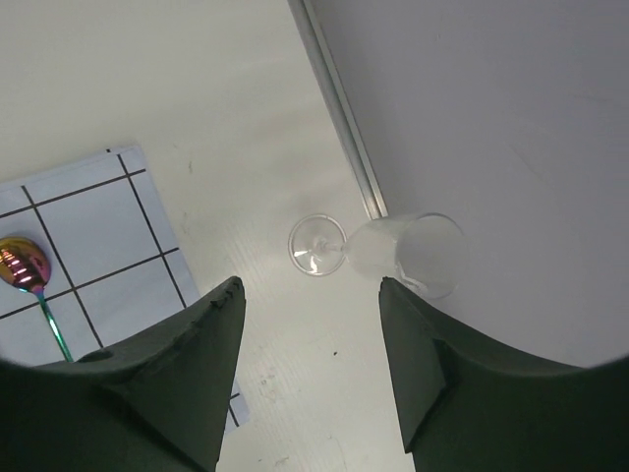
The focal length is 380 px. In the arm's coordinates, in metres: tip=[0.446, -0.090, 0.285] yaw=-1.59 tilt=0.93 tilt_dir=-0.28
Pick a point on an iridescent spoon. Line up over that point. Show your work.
Iridescent spoon: at (25, 265)
Where the gripper would land: (229, 257)
Offset right in the picture ≈ -0.174 m
Offset up in the picture ≈ -0.005 m
Picture right, in the arm's axes = (cos(yaw), sin(yaw)) = (cos(-1.59), sin(-1.59)) = (-0.019, -1.000)
Picture up, in the arm's axes = (-sin(yaw), cos(yaw)) = (1.000, -0.019)
Move = offset right × picture right + offset up × picture up = -0.174 × (-0.019, -1.000) + (-0.005) × (1.000, -0.019) = (-0.002, 0.174) m
New position = tip + move = (0.446, -0.090) + (-0.002, 0.174) = (0.444, 0.084) m
Length of the move = √((-0.002)² + 0.174²) = 0.174 m
Lined up to begin with (within 0.02 m)? 0.174 ≥ 0.02, so no
